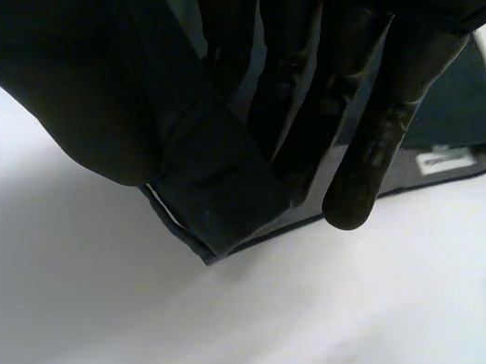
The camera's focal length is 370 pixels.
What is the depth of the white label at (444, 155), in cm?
29.6
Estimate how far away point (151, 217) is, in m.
0.18
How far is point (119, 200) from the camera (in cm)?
17.8
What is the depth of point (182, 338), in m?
0.18
